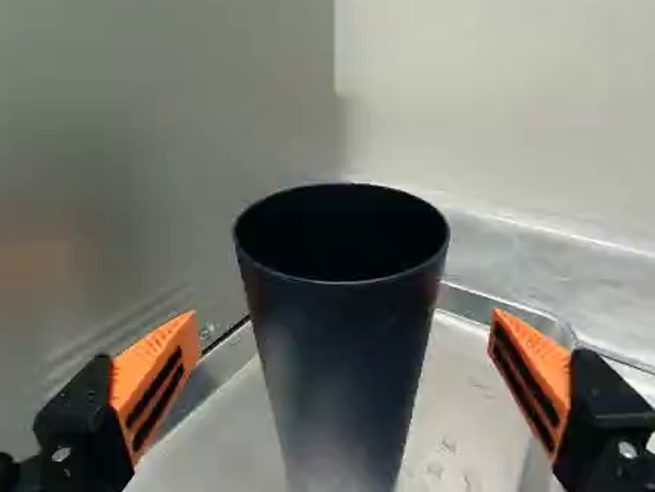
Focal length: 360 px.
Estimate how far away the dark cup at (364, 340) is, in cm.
19.1
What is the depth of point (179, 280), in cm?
23.6
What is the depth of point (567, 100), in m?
0.291
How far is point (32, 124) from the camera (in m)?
0.149
